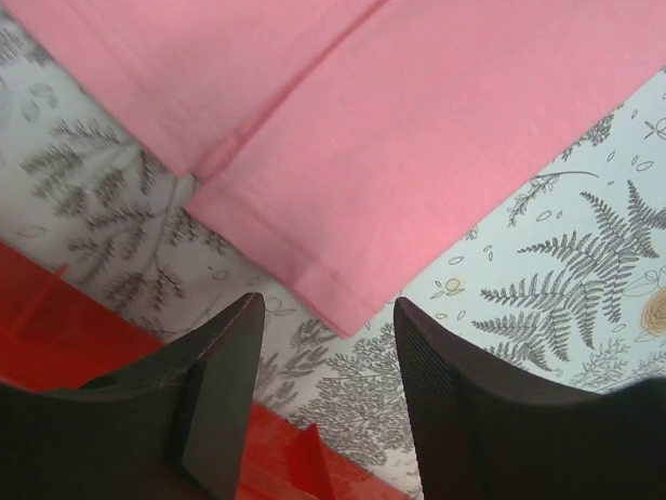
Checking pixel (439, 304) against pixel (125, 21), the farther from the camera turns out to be pixel (439, 304).
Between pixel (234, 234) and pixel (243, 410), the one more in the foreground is pixel (243, 410).
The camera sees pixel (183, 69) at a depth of 155mm.
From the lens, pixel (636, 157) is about 217mm away.
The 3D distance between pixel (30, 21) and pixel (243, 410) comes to 140mm.
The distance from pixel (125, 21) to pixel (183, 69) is 23mm.
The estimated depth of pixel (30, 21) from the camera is 134mm.
